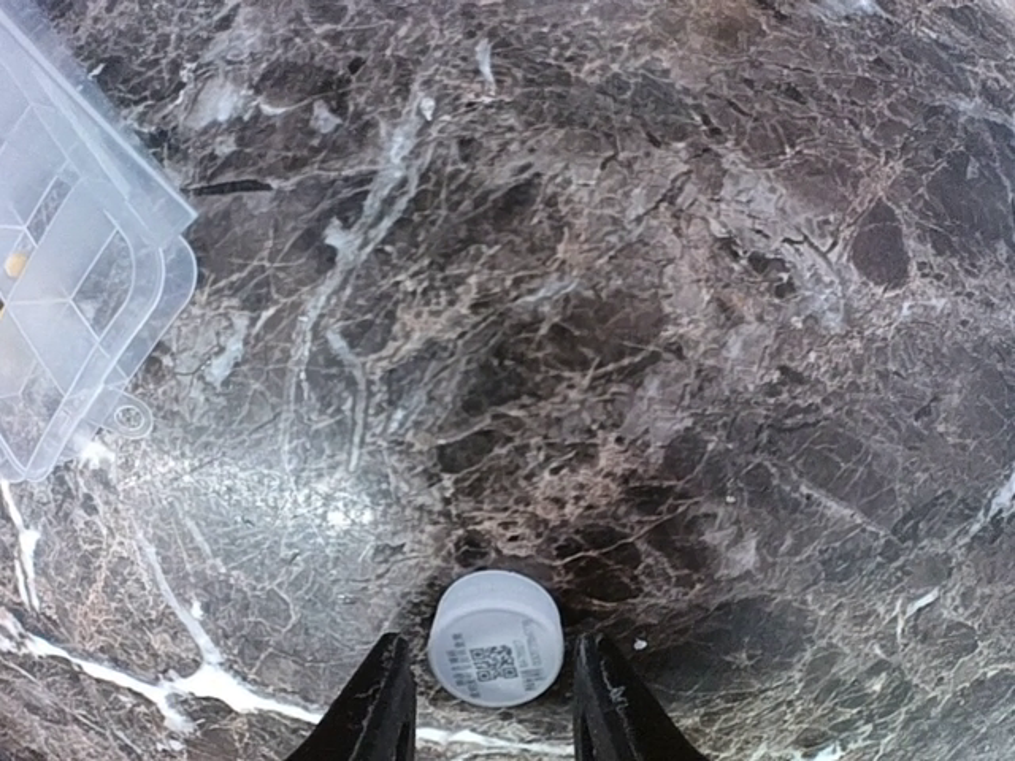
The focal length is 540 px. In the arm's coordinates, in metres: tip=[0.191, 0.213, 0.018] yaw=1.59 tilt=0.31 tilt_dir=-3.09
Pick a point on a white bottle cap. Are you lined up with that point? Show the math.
White bottle cap: pixel (495, 650)
Going straight down, the gripper lands at: (494, 657)
Gap right in the picture ≈ 0.001 m
Gap up in the picture ≈ 0.004 m
Picture right, in the arm's axes = (cos(yaw), sin(yaw)) = (cos(1.59), sin(1.59)) = (-0.019, 1.000)
Picture up, in the arm's axes = (-sin(yaw), cos(yaw)) = (-1.000, -0.019)
Move = gap right · picture right + gap up · picture up = 0.001 · (-0.019, 1.000) + 0.004 · (-1.000, -0.019) = (-0.004, 0.001) m
New position = tip + move = (0.191, 0.213) + (-0.004, 0.001) = (0.187, 0.214) m
Distance to move = √((-0.004)² + 0.001²) = 0.004 m
Lined up (within 0.02 m)? 0.004 < 0.02, so yes
